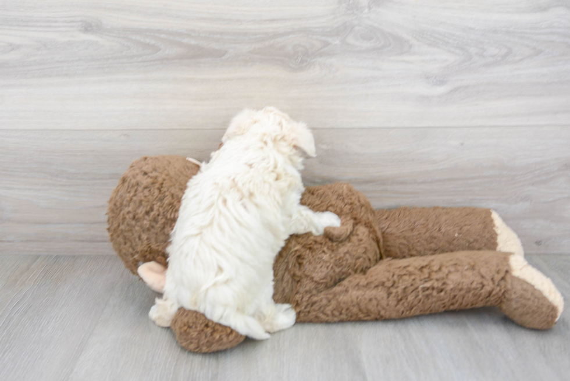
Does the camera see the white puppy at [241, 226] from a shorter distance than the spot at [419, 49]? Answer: yes
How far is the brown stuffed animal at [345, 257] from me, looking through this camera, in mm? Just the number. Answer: 726
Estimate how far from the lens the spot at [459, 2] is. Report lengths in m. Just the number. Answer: 0.747
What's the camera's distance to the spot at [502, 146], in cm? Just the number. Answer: 81.4
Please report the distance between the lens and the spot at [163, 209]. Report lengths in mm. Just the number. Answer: 710
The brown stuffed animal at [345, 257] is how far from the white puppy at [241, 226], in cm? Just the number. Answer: 14.7
